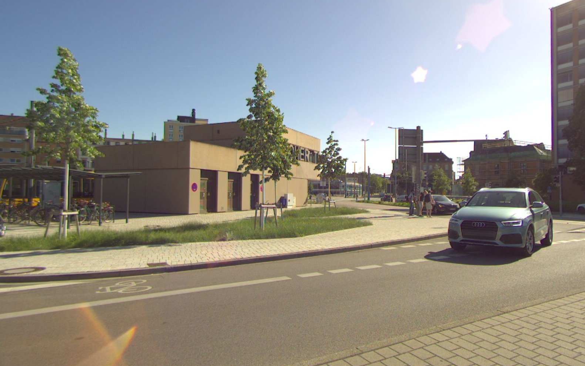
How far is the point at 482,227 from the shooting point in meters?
8.72

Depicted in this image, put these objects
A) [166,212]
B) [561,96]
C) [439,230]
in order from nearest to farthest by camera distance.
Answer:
1. [439,230]
2. [166,212]
3. [561,96]

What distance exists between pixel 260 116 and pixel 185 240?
16.8 ft

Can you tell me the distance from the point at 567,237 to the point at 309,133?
102 ft

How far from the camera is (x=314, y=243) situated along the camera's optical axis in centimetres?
983

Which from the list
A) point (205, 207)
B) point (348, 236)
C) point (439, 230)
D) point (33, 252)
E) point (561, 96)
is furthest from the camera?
point (561, 96)

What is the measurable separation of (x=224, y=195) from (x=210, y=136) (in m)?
9.15

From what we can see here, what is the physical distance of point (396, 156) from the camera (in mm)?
26190

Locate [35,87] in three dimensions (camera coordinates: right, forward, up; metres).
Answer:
(-7.62, 11.07, 2.72)

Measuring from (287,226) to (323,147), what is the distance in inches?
585

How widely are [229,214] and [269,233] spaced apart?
11270 mm

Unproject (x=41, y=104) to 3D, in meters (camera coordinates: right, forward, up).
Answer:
(-7.67, 11.40, 2.29)

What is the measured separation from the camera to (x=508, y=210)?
336 inches

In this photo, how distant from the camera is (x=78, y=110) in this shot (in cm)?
1142

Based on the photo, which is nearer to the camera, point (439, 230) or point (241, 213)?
point (439, 230)

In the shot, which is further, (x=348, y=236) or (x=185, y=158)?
(x=185, y=158)

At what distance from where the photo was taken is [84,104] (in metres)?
11.4

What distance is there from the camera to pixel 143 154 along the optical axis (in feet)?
82.4

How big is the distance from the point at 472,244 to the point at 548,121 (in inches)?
3123

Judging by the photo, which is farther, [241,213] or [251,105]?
[241,213]

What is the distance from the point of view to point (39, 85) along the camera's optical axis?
36.6ft

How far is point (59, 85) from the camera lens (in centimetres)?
1167

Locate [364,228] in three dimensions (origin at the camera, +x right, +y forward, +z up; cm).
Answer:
(278, 1398, -168)
